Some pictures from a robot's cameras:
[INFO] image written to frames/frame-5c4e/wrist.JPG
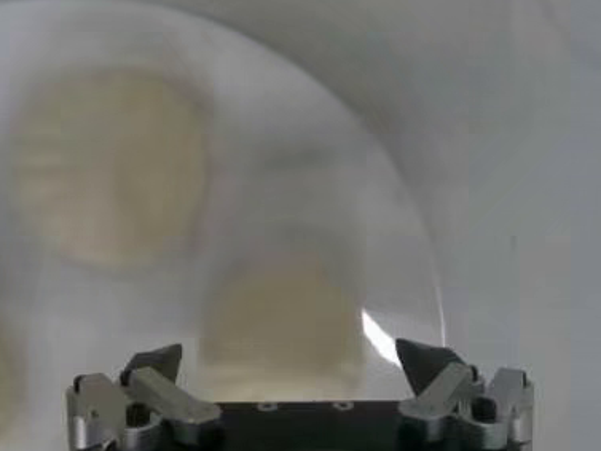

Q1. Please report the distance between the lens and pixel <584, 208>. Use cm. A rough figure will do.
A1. approximately 33 centimeters

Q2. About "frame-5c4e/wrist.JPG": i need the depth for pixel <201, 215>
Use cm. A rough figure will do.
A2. approximately 24 centimeters

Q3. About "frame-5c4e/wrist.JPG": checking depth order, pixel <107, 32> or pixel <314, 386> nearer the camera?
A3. pixel <107, 32>

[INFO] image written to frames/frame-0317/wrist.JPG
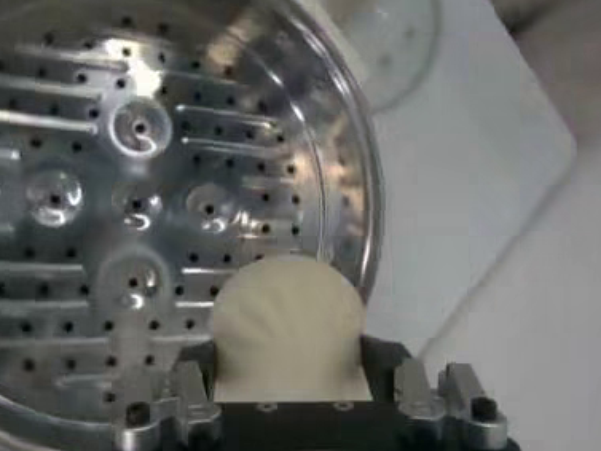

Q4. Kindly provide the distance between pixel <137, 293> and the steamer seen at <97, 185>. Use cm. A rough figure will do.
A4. approximately 8 centimeters

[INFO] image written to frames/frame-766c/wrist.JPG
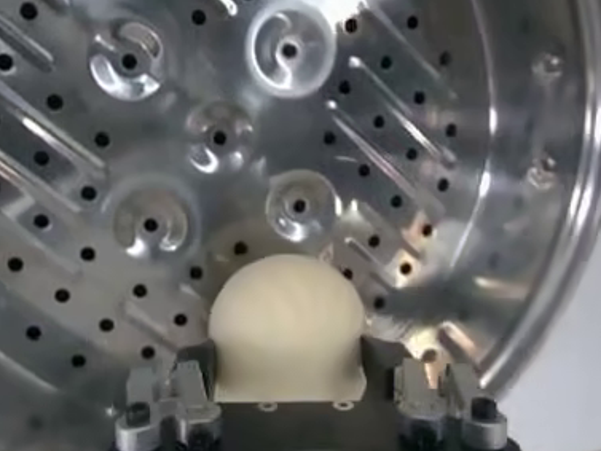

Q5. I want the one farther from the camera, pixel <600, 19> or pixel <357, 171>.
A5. pixel <357, 171>

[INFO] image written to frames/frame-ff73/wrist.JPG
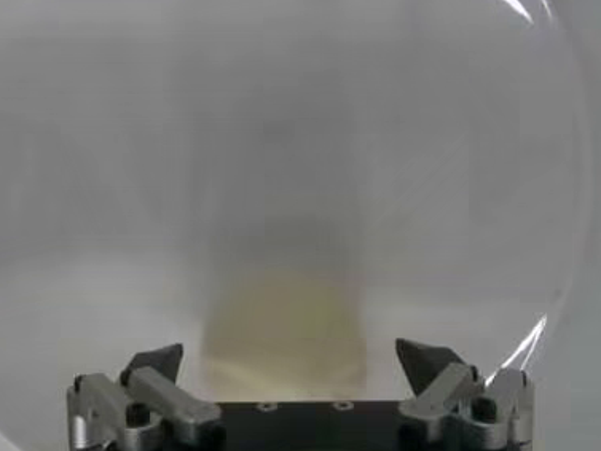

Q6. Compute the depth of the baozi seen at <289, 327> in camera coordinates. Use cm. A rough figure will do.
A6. approximately 25 centimeters

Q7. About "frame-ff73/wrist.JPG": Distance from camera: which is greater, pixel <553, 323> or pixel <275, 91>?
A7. pixel <553, 323>

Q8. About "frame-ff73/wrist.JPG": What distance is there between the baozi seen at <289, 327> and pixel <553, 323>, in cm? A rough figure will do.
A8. approximately 15 centimeters

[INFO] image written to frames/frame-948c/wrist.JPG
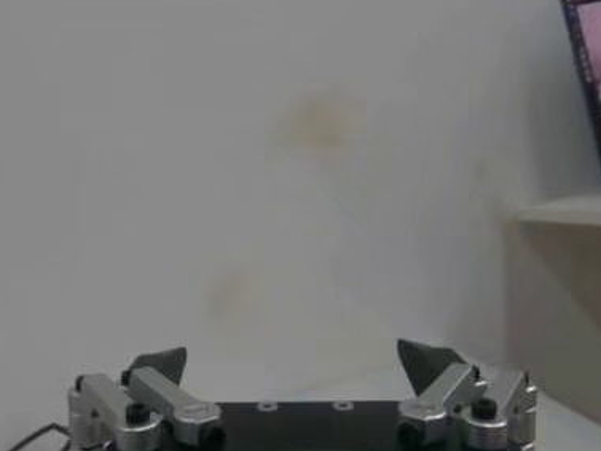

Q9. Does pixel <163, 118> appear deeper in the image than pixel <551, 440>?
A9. yes

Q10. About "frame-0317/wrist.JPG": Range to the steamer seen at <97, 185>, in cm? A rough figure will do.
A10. approximately 34 centimeters

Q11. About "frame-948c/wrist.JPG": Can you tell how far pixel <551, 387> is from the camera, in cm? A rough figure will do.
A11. approximately 77 centimeters

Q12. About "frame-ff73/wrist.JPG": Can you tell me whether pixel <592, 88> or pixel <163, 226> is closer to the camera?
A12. pixel <163, 226>

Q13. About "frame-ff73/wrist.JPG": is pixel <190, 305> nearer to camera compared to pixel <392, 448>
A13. no

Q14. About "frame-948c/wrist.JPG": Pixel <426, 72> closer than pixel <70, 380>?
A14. no

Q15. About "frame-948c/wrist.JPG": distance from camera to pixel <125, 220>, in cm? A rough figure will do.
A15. approximately 60 centimeters

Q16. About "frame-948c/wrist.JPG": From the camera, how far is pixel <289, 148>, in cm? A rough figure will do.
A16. approximately 65 centimeters

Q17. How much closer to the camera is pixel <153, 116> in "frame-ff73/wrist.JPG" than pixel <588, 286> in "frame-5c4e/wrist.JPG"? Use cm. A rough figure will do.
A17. 9 centimeters

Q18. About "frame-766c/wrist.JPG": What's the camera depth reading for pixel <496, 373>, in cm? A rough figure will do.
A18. approximately 22 centimeters

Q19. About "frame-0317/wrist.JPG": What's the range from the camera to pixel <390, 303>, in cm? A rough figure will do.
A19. approximately 61 centimeters

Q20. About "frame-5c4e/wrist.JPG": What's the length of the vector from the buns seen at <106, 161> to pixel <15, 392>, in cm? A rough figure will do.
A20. approximately 11 centimeters

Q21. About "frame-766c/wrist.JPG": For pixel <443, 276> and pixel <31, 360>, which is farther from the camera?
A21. pixel <443, 276>

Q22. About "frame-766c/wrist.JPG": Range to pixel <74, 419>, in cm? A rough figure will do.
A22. approximately 23 centimeters

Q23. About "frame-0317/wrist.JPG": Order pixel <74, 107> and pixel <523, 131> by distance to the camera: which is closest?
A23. pixel <74, 107>

